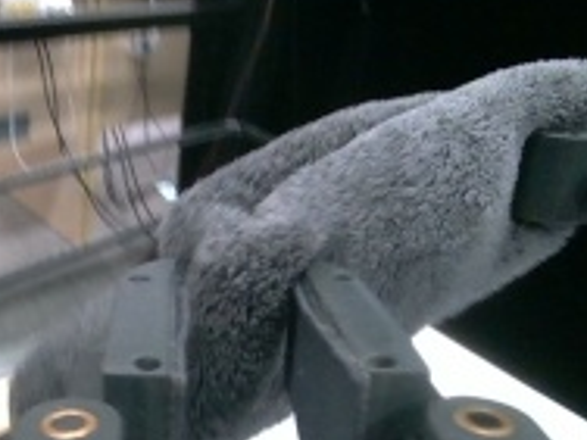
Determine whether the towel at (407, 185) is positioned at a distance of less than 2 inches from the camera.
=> No
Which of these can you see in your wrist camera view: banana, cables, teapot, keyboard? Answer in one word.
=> Cables
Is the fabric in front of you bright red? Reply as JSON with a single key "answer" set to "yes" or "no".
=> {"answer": "no"}
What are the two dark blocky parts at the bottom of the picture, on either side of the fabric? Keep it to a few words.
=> Your gripper's fingers
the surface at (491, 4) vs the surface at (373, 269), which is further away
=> surface at (491, 4)
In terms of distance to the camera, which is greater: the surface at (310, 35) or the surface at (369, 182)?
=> surface at (310, 35)
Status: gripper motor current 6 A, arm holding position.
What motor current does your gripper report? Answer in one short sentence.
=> My gripper motor current is 6 A.
